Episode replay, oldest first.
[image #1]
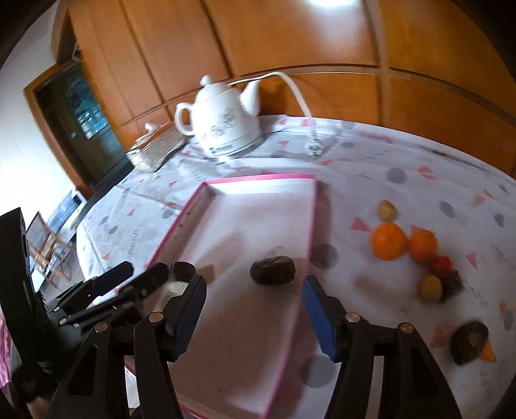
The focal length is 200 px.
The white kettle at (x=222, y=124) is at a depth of 0.362 metres.
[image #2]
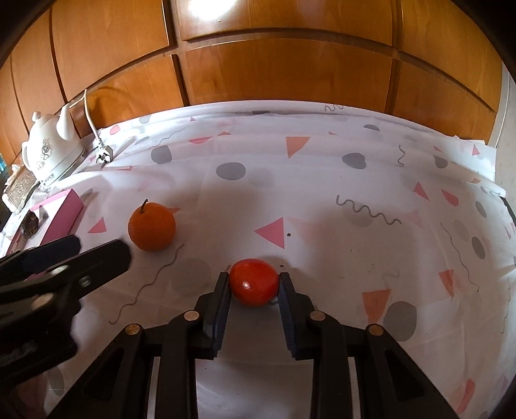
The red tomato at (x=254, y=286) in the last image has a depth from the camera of 0.106 metres.
